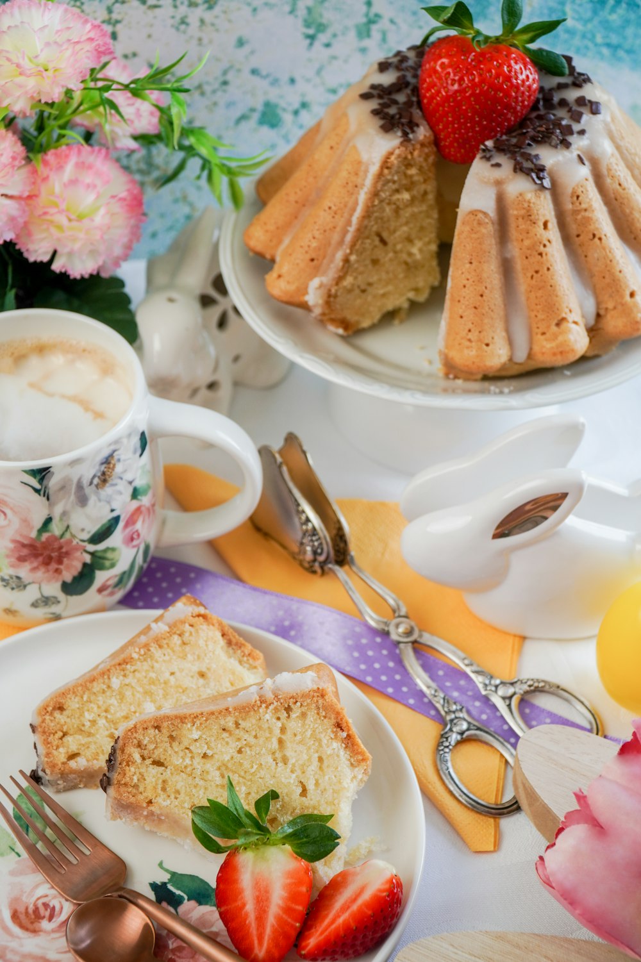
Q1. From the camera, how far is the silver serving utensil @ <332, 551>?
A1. From where the picture was taken, the silver serving utensil @ <332, 551> is about 56.9 cm away.

